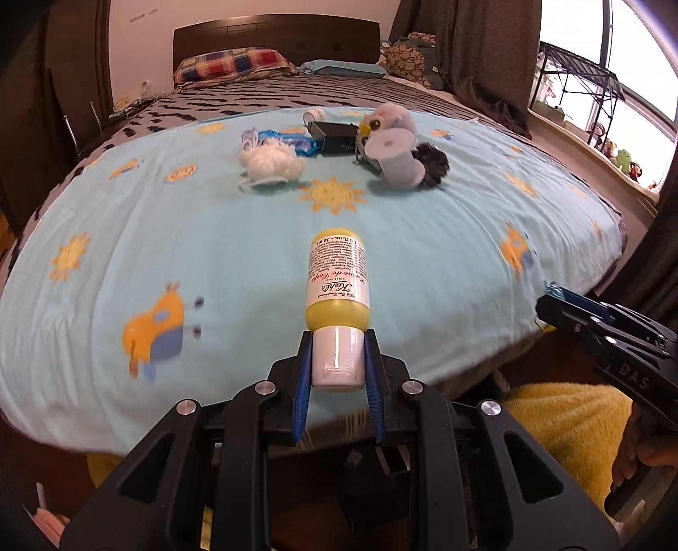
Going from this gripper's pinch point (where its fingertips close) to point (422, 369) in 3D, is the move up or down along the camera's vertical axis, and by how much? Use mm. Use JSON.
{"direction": "down", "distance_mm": 28}

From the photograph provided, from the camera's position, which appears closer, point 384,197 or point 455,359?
point 455,359

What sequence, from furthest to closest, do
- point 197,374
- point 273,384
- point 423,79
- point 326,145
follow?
point 423,79, point 326,145, point 197,374, point 273,384

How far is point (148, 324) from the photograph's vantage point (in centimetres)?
12.6

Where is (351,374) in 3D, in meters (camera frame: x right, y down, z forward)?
(0.004, 0.039, 0.097)

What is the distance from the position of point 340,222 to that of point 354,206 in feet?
0.090

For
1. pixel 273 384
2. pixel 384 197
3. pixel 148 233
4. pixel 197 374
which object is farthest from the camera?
pixel 384 197

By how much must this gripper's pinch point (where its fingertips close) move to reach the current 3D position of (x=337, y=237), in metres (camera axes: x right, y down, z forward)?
(-0.001, -0.053, 0.001)

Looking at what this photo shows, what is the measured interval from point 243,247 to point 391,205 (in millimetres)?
130

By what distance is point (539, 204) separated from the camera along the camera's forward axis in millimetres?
257

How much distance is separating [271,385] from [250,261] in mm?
106

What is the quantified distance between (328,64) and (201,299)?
1663mm

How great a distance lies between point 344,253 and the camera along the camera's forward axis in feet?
0.413

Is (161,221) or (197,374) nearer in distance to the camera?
(197,374)

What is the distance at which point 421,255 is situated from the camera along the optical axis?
18.2 centimetres

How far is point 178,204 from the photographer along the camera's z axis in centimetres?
20.9

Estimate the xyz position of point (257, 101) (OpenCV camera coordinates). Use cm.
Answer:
(-24.0, -50.1, 61.3)

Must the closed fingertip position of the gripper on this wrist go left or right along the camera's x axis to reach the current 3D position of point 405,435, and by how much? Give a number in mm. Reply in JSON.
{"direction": "right", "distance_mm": 19}

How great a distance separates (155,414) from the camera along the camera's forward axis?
108 mm

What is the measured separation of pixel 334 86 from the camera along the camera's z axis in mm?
845

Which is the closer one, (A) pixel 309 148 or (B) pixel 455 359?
(B) pixel 455 359

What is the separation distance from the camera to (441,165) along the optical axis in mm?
245

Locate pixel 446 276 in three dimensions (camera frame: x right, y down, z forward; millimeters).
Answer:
(75, 2, 173)

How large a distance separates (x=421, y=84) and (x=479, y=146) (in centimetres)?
131.7

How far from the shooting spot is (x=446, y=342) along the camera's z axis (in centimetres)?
16.1

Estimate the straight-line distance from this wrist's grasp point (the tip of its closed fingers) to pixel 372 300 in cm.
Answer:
3.8

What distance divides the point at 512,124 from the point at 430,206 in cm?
123.8
